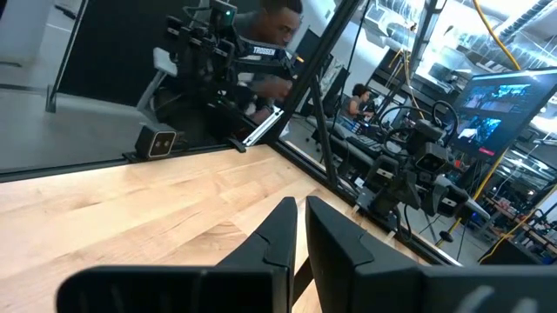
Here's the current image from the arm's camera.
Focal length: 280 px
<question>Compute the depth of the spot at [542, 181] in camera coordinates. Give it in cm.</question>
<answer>424.2 cm from the camera.</answer>
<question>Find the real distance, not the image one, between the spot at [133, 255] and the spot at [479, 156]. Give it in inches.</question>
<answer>~48.0 in</answer>
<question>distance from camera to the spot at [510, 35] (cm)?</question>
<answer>386.7 cm, roughly.</answer>
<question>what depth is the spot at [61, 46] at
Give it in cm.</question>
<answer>The camera is 224.0 cm from the spot at [61, 46].</answer>
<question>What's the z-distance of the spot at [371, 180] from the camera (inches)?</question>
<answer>About 23.2 in.</answer>
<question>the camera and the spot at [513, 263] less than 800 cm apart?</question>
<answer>yes</answer>
